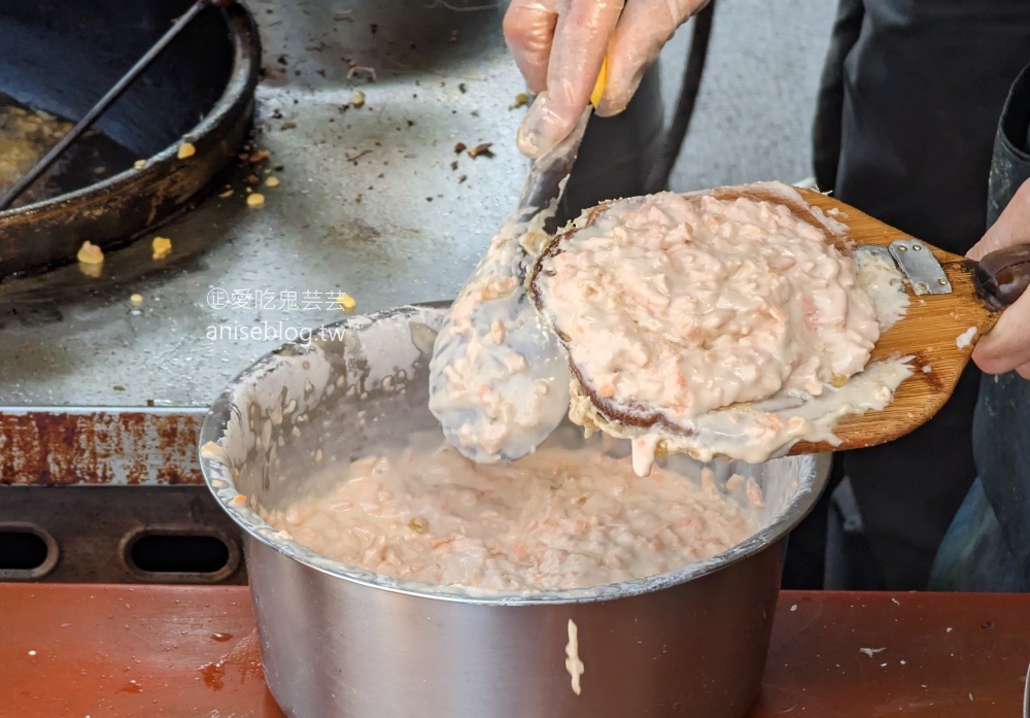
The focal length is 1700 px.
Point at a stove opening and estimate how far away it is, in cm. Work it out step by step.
Location: (178, 553)
Opposite edges: (127, 552), (229, 554)
Apparent size = sqrt((229 - 127)**2 + (554 - 552)**2) = 102 px
Actual size ~ 6.9 cm
Depth = focal length * actual size / apparent size = 1700 * 6.9 / 102 = 115.0 cm
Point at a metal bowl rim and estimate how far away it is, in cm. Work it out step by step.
Location: (470, 594)
Opposite edges: (202, 460), (774, 543)
Apparent size = sqrt((774 - 202)**2 + (543 - 460)**2) = 578 px
Actual size ~ 27.4 cm
Depth = focal length * actual size / apparent size = 1700 * 27.4 / 578 = 80.6 cm
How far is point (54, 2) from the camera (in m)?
1.402
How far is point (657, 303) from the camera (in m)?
0.854
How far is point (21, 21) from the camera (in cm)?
141.8
